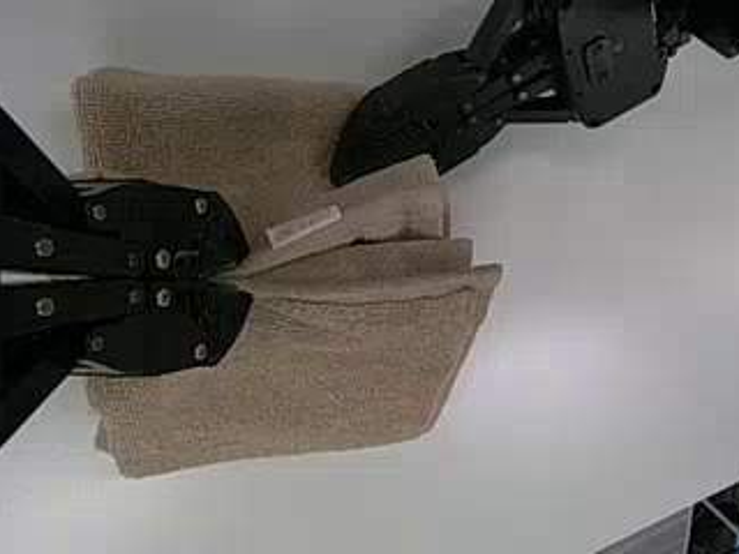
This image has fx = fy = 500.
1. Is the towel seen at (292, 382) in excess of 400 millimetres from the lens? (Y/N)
N
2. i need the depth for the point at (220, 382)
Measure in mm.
I'd say 279 millimetres.
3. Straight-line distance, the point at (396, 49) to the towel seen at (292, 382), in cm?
19.9 centimetres or so.
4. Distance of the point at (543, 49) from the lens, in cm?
Maybe 23.1 centimetres.
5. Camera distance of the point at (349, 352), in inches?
Its depth is about 11.4 inches.
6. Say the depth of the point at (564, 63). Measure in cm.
Maybe 22.4 centimetres.
